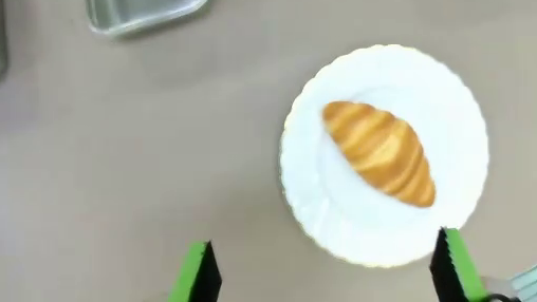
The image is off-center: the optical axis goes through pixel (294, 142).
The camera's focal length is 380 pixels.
Operator: pos of the croissant relative to cam, x right, y down, z forward, in inches
Robot: (3.1, 0.2, 13.4)
